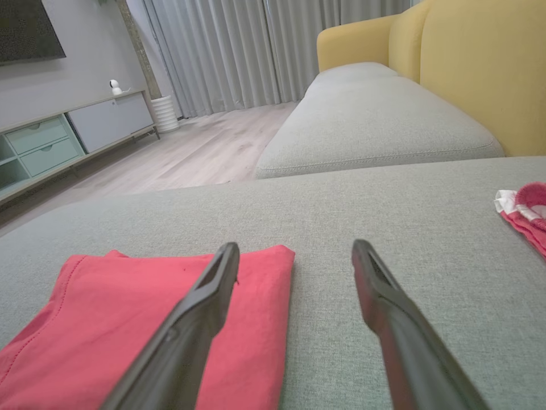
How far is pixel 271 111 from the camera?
3.28 m

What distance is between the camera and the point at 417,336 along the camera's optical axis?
6.4 centimetres

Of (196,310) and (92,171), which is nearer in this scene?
(196,310)

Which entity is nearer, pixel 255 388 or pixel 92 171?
pixel 255 388

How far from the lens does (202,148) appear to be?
2385 millimetres

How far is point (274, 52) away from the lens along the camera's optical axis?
3.48 meters

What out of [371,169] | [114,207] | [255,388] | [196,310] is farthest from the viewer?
[114,207]

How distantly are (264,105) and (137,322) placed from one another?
3.87 metres

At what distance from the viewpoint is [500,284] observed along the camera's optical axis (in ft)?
0.62

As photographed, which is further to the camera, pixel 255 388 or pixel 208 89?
pixel 208 89

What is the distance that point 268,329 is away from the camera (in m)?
0.17

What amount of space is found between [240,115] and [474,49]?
297.2 cm

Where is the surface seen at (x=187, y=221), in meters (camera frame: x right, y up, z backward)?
(-0.111, -0.022, -0.373)

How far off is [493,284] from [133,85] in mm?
3682

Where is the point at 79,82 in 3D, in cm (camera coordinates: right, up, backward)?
(-169.0, 106.9, -259.0)

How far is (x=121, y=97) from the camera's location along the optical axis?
264.9 cm

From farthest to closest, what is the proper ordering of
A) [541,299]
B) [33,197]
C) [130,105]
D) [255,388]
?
1. [130,105]
2. [33,197]
3. [541,299]
4. [255,388]

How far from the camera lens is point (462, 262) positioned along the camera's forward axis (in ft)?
0.70

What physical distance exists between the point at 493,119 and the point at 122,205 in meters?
0.79

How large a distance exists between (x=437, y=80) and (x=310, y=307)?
1209 mm

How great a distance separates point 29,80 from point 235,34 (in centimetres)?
217.7

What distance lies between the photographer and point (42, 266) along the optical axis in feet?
1.18

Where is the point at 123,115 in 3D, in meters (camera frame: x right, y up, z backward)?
(-1.343, 0.804, -2.662)
